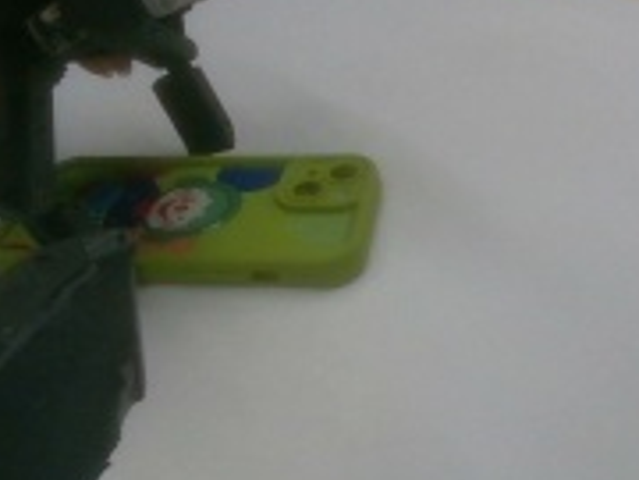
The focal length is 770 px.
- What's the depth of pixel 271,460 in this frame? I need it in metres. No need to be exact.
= 0.23
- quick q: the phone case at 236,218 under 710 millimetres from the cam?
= yes
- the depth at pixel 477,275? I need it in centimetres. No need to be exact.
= 28
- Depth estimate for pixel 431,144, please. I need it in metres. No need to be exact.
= 0.36
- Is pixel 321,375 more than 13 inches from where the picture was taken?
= no
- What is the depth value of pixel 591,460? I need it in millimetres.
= 211
